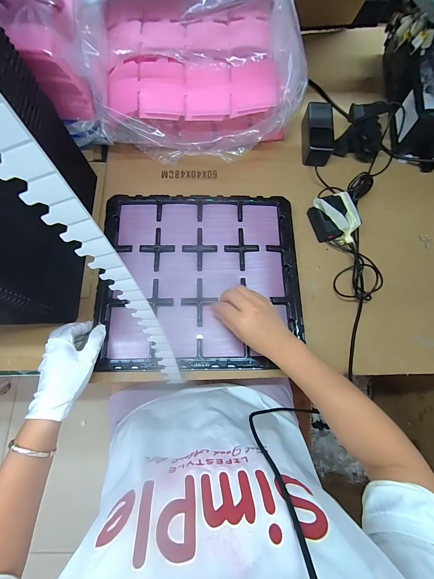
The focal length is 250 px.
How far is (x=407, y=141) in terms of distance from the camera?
527mm

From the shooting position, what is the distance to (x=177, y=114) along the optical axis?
455 millimetres

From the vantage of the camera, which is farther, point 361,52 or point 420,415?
point 420,415

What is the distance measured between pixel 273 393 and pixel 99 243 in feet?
1.523

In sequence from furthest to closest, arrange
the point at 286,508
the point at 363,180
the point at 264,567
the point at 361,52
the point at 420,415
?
the point at 420,415 > the point at 361,52 > the point at 363,180 > the point at 286,508 > the point at 264,567

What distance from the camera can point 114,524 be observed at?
0.746 feet

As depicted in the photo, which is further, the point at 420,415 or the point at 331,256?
the point at 420,415

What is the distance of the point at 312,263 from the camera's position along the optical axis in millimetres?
501

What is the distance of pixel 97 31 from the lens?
0.422m

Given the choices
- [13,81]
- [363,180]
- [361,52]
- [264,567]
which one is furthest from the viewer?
[361,52]

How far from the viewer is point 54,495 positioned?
936 millimetres

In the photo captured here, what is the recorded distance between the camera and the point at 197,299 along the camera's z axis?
46.2 cm

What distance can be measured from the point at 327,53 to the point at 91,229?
803 mm

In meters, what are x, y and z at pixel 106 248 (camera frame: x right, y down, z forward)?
(-0.098, -0.036, 0.222)

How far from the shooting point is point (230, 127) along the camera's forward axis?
1.772 feet

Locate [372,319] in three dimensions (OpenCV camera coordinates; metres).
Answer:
(0.291, 0.056, 0.469)

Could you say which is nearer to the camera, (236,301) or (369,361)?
(236,301)

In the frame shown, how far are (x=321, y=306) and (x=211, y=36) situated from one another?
54.7cm

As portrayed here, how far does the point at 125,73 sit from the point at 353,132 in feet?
1.527

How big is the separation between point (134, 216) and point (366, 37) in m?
0.751

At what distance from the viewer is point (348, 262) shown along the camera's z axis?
489 millimetres

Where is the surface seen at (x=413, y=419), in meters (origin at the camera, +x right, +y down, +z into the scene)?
(0.646, 0.426, 0.824)

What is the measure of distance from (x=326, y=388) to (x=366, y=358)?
159mm
